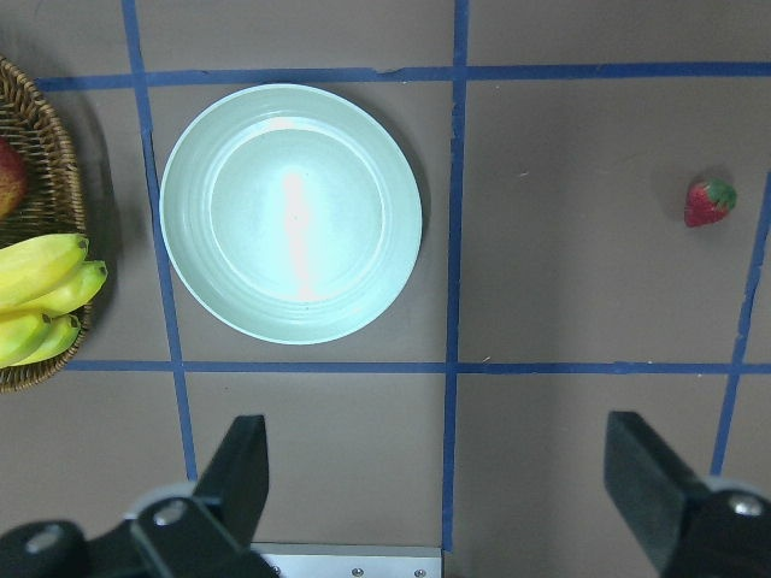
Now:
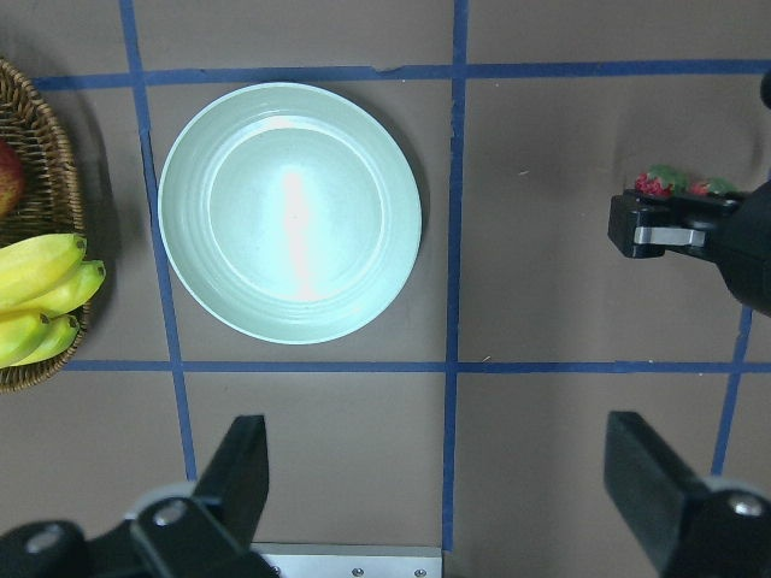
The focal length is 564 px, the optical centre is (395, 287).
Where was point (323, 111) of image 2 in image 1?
[324, 112]
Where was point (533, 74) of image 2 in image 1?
[533, 75]
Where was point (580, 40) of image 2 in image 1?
[580, 42]
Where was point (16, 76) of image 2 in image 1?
[19, 77]
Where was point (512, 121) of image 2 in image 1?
[513, 122]
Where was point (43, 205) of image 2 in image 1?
[46, 205]
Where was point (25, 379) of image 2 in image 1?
[27, 379]
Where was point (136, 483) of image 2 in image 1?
[137, 483]
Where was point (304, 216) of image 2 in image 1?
[305, 216]
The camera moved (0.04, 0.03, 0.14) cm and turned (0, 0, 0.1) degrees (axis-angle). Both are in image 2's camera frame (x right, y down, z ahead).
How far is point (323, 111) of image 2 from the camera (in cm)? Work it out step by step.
Same point in image 1: (324, 112)
Lens distortion: small
Corrected for the turn = (324, 112) rotated by (0, 0, -0.1) degrees = (324, 112)
Parallax in x = 324 - 323 = 1 px, too small to triangulate
Depth ≈ 40.6 cm
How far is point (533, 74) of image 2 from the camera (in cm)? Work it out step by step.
Same point in image 1: (533, 75)
Lens distortion: small
Corrected for the turn = (533, 75) rotated by (0, 0, -0.1) degrees = (533, 75)
Parallax in y = 75 - 74 = 1 px, too small to triangulate
Depth ≈ 40.8 cm
